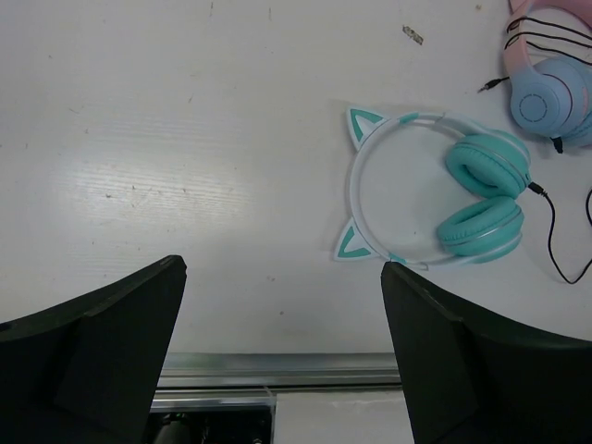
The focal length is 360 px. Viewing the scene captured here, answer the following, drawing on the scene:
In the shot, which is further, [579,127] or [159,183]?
[579,127]

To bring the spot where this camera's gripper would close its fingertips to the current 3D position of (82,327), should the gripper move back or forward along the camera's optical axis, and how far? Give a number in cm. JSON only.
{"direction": "back", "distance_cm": 6.8}

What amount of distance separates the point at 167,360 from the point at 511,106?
501mm

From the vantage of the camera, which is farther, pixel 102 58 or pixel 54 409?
pixel 102 58

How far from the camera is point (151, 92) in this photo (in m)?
0.380

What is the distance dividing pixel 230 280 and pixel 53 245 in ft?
0.592

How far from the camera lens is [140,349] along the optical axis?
0.364 feet

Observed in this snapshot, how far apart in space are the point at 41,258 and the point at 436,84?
481 millimetres

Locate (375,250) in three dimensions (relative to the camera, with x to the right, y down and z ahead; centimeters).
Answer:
(8.7, 2.7, 40.2)

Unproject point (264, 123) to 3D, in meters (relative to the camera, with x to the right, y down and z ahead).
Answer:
(-0.035, -0.113, 0.403)

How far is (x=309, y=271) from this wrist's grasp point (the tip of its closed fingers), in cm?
26.6

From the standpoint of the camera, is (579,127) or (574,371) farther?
(579,127)

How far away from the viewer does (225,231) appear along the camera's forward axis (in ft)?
1.293

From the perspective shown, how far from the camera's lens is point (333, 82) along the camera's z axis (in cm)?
41.9

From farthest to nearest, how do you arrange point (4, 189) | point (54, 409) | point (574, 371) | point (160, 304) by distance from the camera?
1. point (4, 189)
2. point (160, 304)
3. point (54, 409)
4. point (574, 371)

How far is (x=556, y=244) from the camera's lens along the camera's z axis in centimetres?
47.6

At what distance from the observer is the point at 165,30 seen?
15.08 inches

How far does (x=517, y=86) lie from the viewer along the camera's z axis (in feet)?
1.407

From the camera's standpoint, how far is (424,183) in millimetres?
440

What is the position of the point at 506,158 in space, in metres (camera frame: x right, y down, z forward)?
(0.218, -0.069, 0.374)

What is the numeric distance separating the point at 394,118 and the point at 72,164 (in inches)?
13.41

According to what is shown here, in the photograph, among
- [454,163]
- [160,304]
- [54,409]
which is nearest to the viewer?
[54,409]

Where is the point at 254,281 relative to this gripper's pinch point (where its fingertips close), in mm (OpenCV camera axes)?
(-39, 45, 251)

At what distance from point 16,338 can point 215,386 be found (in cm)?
36.6

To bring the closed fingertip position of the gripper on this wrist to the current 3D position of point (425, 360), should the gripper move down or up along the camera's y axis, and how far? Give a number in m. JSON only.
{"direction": "down", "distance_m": 0.021}

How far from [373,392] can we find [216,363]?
185mm

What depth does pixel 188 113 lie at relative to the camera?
38.7 centimetres
